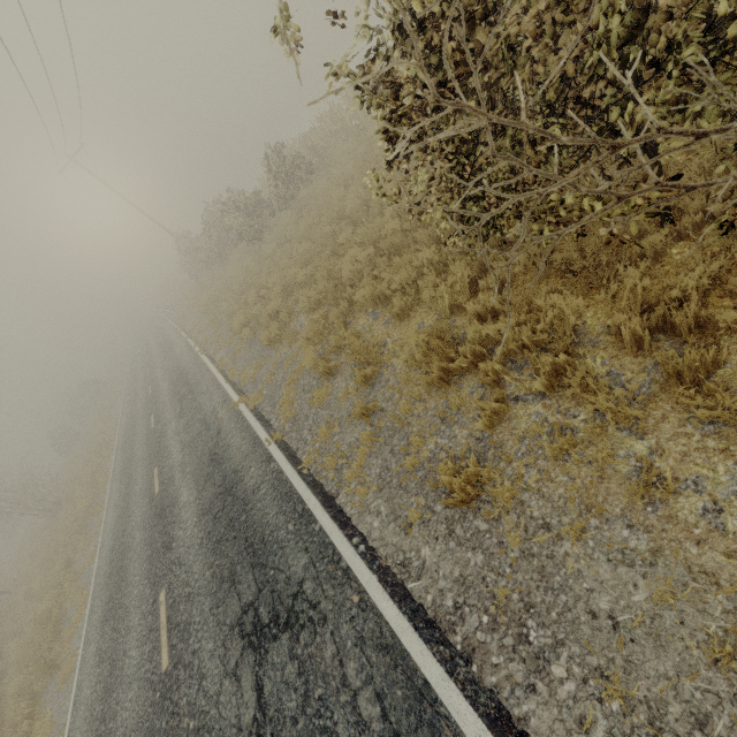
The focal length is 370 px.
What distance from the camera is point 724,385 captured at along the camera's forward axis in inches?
116

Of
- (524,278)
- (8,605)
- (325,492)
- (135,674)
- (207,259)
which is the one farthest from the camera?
(207,259)

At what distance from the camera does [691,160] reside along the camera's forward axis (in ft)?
14.3

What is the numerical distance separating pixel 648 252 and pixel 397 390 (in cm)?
349

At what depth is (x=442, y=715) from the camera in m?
3.05

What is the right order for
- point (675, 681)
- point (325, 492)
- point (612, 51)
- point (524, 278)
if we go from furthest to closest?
point (325, 492) > point (524, 278) > point (675, 681) > point (612, 51)

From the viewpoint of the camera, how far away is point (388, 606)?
3.91m

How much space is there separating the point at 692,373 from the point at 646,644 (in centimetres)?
208

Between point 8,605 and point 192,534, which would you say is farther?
point 8,605

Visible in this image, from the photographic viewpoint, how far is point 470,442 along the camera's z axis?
4.40m

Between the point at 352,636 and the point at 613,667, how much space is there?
247 cm

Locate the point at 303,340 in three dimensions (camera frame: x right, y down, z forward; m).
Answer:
(-1.59, -0.69, 9.03)

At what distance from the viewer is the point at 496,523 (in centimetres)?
370

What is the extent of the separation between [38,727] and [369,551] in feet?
36.3

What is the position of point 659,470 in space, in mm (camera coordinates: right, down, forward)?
(2139, 750, 2711)

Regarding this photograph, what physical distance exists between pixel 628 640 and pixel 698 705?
422mm

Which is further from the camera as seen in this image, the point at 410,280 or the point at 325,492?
the point at 410,280

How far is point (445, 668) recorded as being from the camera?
3240 millimetres

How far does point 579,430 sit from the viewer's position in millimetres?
3582

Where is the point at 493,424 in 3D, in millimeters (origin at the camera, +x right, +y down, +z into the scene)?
(1446, 647, 4266)

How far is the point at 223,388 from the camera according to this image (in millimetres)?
11859

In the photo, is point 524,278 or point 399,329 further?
point 399,329
